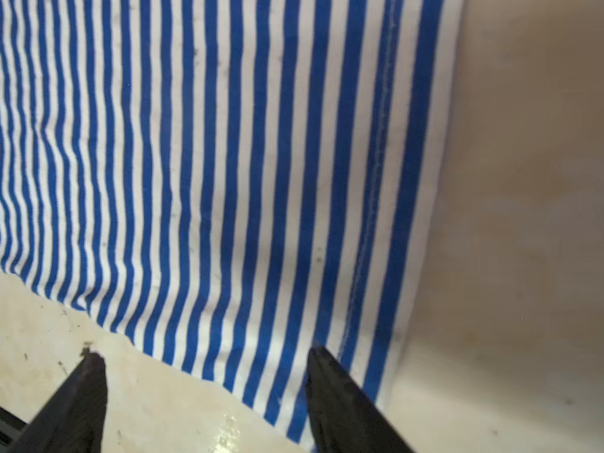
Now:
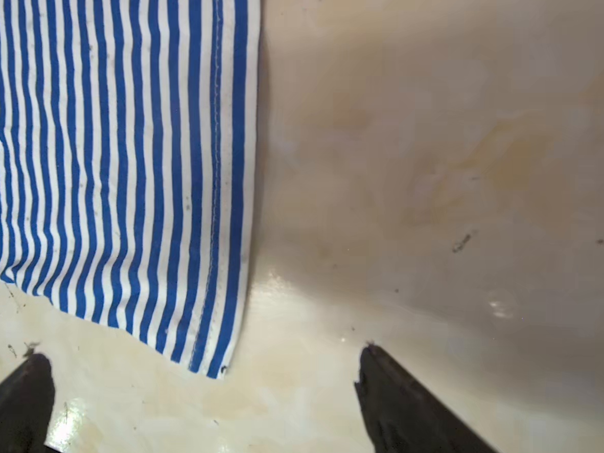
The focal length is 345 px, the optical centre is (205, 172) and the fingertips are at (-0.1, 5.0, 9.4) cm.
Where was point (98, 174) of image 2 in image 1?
[198, 206]
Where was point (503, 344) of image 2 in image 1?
out of view
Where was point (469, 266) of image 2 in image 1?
out of view
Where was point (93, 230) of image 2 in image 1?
[187, 269]
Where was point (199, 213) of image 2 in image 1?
[335, 269]
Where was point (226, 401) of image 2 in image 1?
out of view
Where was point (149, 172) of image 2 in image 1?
[267, 211]
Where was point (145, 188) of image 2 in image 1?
[261, 230]
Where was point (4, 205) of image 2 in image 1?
[75, 226]
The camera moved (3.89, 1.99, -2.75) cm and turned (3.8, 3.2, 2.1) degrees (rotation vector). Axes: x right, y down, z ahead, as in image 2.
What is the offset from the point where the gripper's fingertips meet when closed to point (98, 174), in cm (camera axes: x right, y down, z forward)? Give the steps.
Match in image 1: (198, 206)
Lens distortion: small
Corrected for the turn = (198, 206) rotated by (-3.8, -3.2, -2.1) degrees = (180, 230)
Disparity in x = 180 - 98 = 82 px
Pixels from centre = 180 - 205 = -25 px
Depth = (focal length * move right - pixels from centre * move ahead) / disparity = (345 * 3.89 - (-25) * (-2.75)) / 82 = (1342.05 - 68.75) / 82 = 1273.3 / 82 = 15.5 cm
Right of the camera = (x - centre x) * depth / focal length = (98 - 205) * 15.5 / 345 = -4.8 cm
Down from the camera = (y - centre y) * depth / focal length = (174 - 172) * 15.5 / 345 = 0.1 cm
From the fingertips = (right, down, depth) - fingertips = (-4.8, 0.1, 15.5) - (-0.1, 5.0, 9.4) = (-4.7, -4.9, 6.1) cm
Between the fingers? no
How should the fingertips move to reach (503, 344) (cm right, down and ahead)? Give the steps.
Match in image 1: out of view, so can't triangulate
Depth by eye ~ 10.6 cm
Right of the camera ~ 9.2 cm
Down from the camera ~ 5.0 cm
From the fingertips = (right, down, depth) - fingertips = (9.2, 5.0, 10.6) - (-0.1, 5.0, 9.4) = (9.3, 0.0, 1.2) cm
Between the fingers? no
